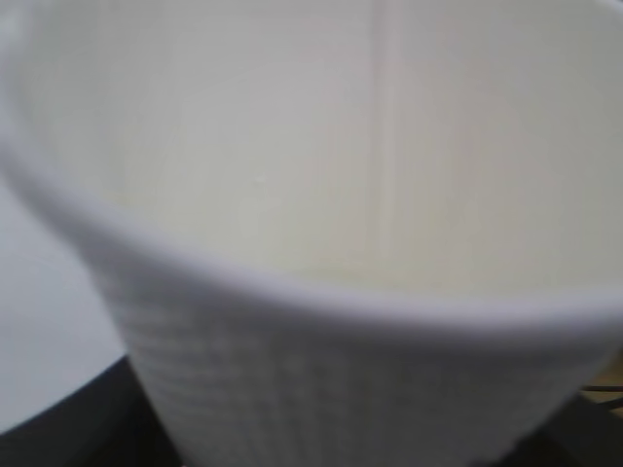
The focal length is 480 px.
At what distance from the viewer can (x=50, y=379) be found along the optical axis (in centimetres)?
27.0

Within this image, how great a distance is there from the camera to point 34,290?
0.324 meters

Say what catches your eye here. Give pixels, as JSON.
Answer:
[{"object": "cup", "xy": [320, 370]}]

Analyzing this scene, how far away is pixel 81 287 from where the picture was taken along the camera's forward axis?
0.333m

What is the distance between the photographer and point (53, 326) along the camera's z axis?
0.300 metres

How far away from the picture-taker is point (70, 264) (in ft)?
1.149

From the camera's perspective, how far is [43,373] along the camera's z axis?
0.274 m
